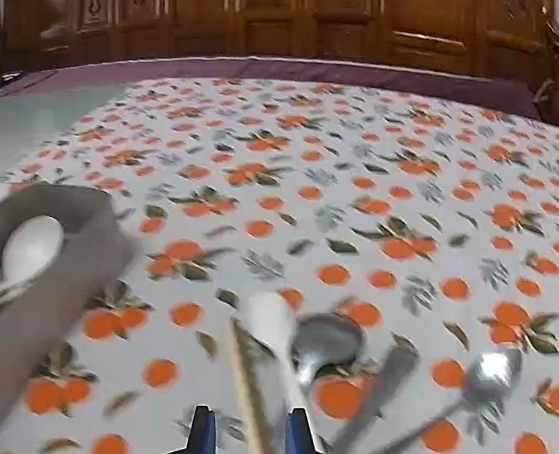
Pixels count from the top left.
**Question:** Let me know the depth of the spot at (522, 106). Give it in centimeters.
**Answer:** about 93.7 cm

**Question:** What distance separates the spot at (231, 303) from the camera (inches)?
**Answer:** about 11.5 in

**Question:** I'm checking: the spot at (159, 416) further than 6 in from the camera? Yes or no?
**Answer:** yes

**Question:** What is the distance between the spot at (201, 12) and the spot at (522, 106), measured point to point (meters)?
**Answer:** about 0.999 m

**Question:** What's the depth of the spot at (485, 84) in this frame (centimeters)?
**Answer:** about 103.5 cm

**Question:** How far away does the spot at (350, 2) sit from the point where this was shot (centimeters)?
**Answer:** about 117.1 cm

